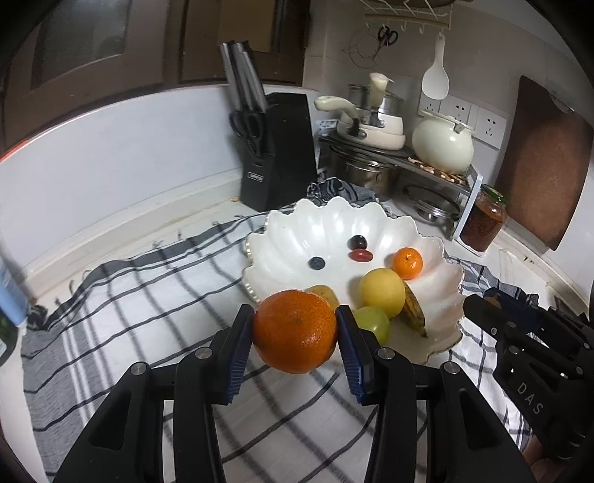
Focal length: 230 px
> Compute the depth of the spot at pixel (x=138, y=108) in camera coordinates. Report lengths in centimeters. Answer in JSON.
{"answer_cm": 24.7}
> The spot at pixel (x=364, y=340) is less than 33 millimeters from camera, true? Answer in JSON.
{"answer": false}
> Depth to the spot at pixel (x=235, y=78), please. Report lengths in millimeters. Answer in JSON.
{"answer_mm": 283}
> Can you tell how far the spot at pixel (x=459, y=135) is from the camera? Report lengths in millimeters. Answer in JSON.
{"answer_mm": 347}
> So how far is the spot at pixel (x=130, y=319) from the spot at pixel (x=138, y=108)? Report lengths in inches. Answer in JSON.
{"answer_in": 12.6}
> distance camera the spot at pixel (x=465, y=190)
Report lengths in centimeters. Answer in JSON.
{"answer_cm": 36.3}
